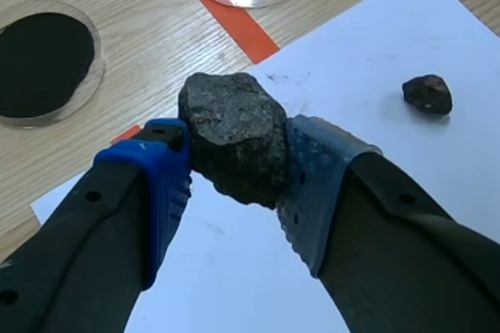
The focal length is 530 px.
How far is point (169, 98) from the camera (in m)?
0.319
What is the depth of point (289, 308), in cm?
26.4
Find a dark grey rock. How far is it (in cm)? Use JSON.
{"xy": [257, 149], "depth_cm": 13.1}
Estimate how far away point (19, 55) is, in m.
0.331
